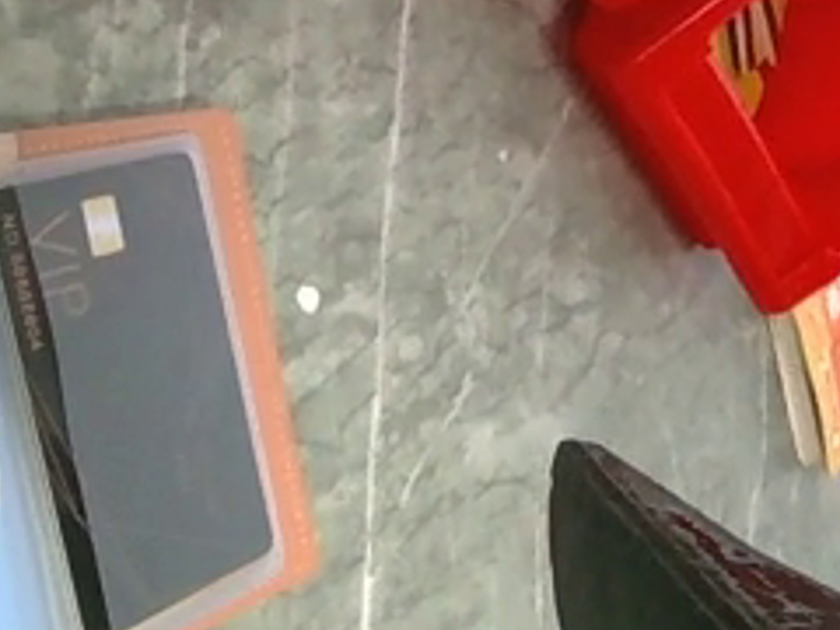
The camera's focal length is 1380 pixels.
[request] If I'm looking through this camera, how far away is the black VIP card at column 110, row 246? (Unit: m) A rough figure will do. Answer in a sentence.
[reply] From the lens, the black VIP card at column 110, row 246 is about 0.26 m away.
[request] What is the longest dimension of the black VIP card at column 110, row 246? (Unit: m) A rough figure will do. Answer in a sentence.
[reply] Tip to tip, the black VIP card at column 110, row 246 measures about 0.08 m.
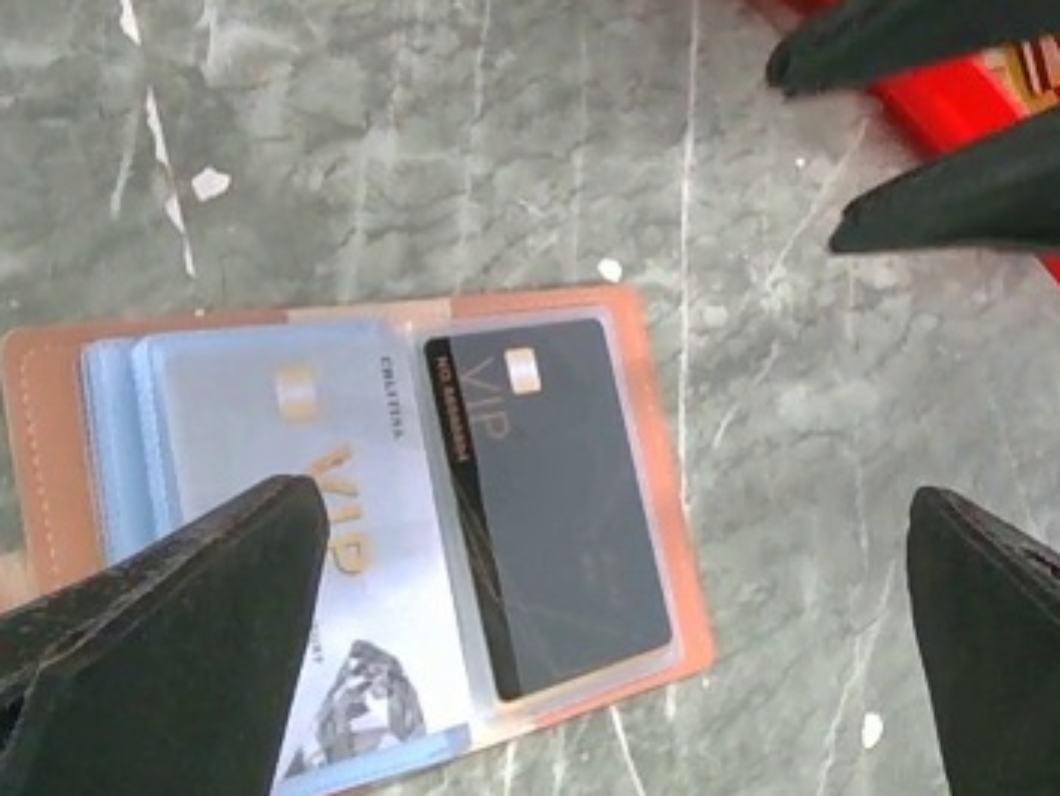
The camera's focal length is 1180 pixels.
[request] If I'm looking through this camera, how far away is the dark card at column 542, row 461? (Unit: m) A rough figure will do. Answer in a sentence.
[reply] From the lens, the dark card at column 542, row 461 is about 0.29 m away.
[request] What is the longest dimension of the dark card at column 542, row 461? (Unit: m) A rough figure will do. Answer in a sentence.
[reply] Tip to tip, the dark card at column 542, row 461 measures about 0.09 m.
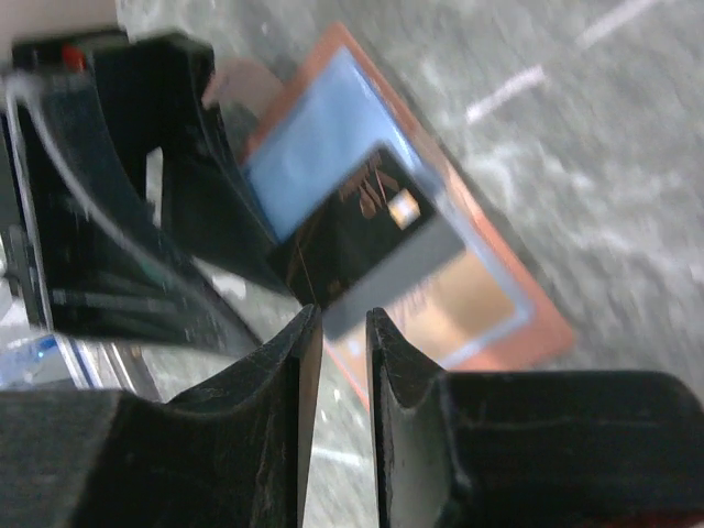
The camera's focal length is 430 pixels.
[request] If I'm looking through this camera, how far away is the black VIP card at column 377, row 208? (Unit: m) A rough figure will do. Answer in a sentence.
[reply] From the lens, the black VIP card at column 377, row 208 is about 0.18 m away.
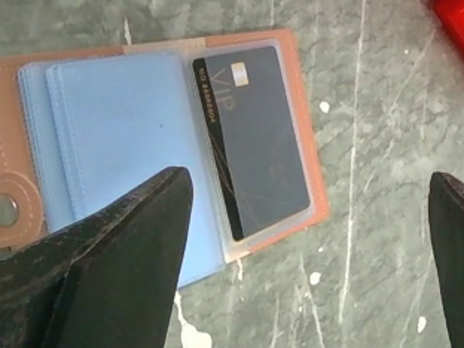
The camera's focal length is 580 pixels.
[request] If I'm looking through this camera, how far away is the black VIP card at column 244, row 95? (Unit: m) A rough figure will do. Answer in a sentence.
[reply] From the lens, the black VIP card at column 244, row 95 is about 0.28 m away.
